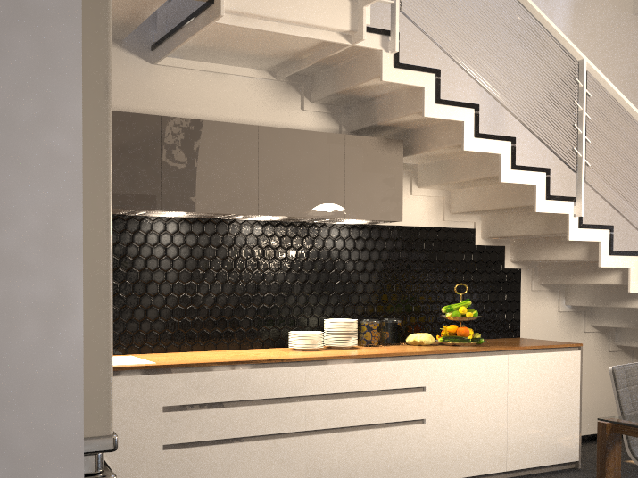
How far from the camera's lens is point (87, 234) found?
632 mm

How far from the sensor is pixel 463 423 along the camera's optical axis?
5081mm

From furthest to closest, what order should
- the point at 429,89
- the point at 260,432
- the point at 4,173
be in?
the point at 429,89 > the point at 260,432 > the point at 4,173

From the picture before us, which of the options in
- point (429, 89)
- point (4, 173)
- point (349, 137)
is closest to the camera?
point (4, 173)

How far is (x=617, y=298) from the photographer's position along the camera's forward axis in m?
6.00

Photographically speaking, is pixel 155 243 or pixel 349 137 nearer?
pixel 155 243

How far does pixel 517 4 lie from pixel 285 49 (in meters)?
1.45

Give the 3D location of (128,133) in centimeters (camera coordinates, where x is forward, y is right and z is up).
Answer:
(429, -103, 57)

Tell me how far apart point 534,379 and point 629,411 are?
151 centimetres

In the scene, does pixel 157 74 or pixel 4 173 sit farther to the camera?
pixel 157 74

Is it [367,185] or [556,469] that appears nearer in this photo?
[367,185]

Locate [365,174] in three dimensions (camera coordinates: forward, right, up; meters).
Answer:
(5.07, 0.29, 0.40)

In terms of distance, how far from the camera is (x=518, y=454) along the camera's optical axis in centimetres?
532

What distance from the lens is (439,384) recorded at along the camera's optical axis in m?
4.99

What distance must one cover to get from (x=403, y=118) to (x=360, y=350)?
1.46 metres

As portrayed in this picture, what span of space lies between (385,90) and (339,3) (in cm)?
79

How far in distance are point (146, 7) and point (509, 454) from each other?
359 centimetres

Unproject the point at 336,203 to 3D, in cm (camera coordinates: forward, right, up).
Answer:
(495, 11, 22)

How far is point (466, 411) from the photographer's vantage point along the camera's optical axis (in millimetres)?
5095

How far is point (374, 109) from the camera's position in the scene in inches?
203

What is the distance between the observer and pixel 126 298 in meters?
4.58

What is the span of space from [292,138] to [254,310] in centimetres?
110

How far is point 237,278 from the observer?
4.96 meters
